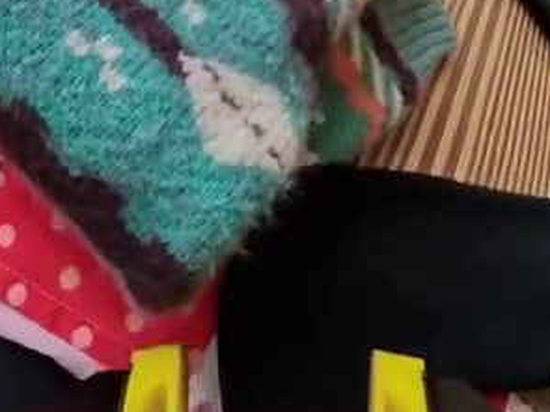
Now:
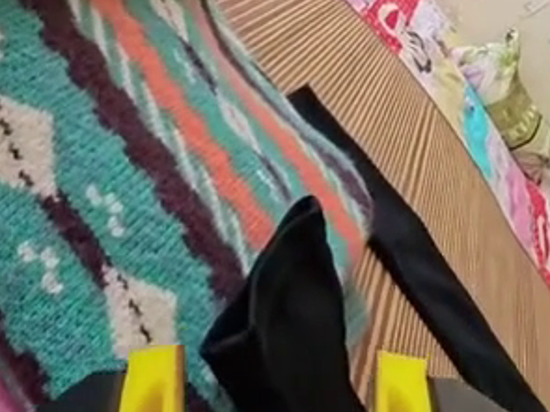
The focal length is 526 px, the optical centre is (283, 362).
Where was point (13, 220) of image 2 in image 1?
out of view
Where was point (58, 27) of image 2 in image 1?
out of view
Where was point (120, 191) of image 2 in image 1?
out of view
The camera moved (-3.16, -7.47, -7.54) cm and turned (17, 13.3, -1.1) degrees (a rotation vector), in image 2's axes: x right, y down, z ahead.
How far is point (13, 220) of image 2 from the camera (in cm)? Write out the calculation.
In image 1: out of view, so can't triangulate
Depth by eye ≈ 16.4 cm
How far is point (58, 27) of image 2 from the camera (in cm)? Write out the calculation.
In image 1: out of view, so can't triangulate
Depth by eye ≈ 18.0 cm
